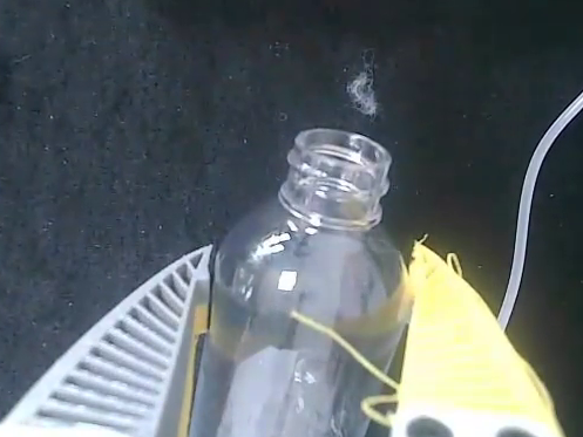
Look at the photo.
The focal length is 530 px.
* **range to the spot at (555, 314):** 0.174 meters
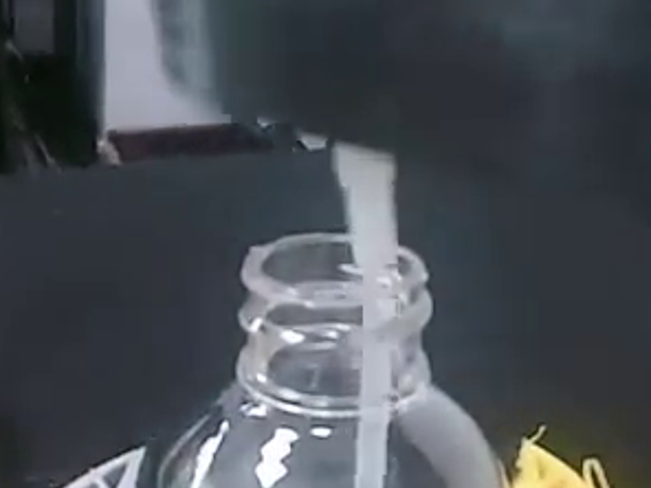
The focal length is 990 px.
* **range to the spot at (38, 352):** 0.550 meters
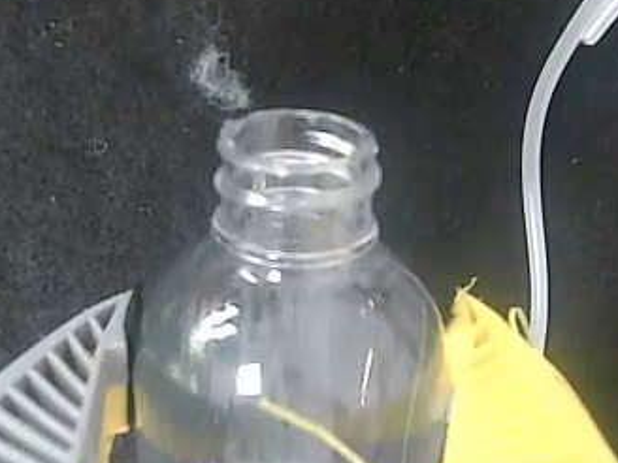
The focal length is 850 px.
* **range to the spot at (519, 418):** 0.110 meters
